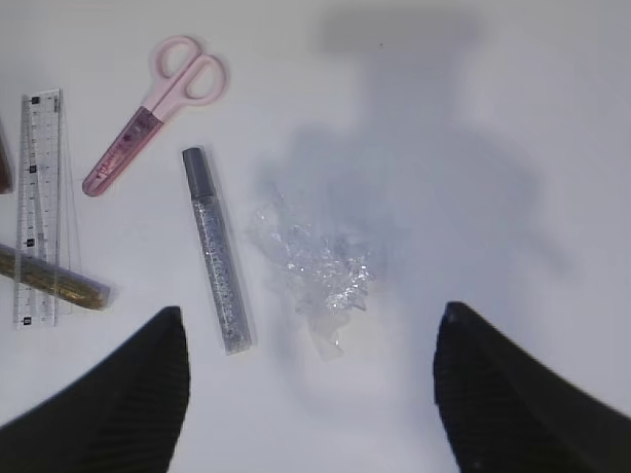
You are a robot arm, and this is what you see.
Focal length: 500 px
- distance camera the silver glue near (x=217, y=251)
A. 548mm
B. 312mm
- B
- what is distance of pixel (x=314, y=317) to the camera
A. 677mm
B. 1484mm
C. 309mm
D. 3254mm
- C
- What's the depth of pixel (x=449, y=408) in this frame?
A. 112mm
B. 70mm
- A
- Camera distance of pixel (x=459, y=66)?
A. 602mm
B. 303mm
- B
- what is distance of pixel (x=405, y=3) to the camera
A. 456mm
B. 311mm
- B
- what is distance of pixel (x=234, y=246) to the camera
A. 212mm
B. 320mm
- B
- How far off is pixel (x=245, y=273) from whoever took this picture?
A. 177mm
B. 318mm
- B
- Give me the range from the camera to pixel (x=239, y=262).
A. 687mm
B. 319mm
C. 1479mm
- B
